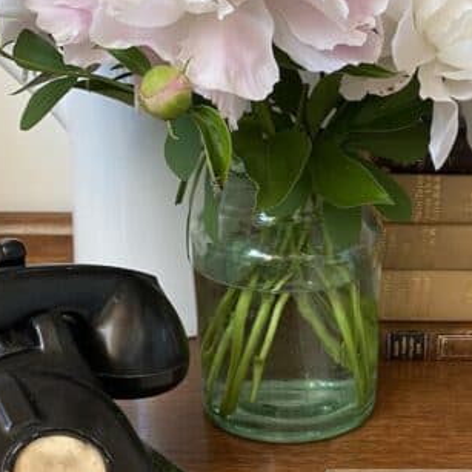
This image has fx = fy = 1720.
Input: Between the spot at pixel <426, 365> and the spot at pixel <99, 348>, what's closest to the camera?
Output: The spot at pixel <99, 348>, by the look of it.
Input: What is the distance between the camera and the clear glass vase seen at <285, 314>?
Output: Depth: 103.5 cm.
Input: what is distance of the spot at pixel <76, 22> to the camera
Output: About 84.3 cm from the camera.
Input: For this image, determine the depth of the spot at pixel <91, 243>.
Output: Close to 114.1 cm.
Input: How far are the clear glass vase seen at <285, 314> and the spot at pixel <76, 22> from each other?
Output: approx 25.9 cm
